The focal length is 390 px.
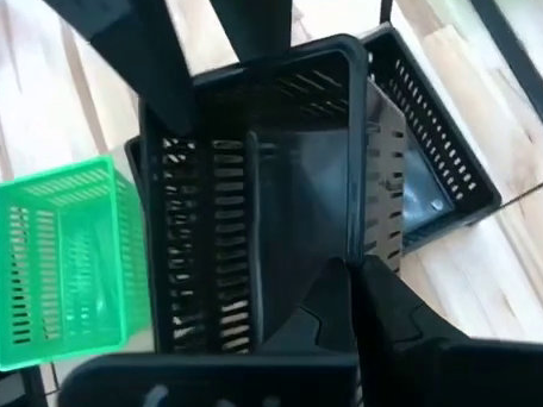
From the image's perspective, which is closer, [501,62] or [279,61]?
[279,61]

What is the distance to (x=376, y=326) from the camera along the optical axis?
0.07 m

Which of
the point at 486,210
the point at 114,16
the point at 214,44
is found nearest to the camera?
the point at 114,16

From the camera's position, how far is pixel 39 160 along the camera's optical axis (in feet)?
1.53

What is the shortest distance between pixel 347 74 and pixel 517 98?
1.124ft

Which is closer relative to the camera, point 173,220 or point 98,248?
point 173,220

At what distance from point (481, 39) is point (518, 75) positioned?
5.5 cm

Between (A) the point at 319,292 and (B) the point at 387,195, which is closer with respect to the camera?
(A) the point at 319,292

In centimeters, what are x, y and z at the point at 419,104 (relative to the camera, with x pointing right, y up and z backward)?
(11.9, 8.0, -30.3)

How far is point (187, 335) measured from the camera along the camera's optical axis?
158mm

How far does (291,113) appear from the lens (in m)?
0.15

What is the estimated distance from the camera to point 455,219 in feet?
0.87

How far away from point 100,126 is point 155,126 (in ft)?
1.14

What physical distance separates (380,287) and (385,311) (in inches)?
0.44

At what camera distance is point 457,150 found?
277 mm

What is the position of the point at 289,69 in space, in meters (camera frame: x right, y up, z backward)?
(0.006, 0.042, -0.122)

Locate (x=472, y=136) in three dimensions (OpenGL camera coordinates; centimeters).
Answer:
(20.0, 6.7, -37.2)

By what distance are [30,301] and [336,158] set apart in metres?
0.31

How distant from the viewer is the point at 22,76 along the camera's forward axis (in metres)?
0.49

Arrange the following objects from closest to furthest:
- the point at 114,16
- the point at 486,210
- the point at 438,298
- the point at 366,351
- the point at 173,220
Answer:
the point at 366,351
the point at 114,16
the point at 173,220
the point at 486,210
the point at 438,298

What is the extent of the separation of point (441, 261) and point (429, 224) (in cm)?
6.3

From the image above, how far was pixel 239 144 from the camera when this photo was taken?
17.6 centimetres

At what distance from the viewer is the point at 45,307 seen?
0.35 meters
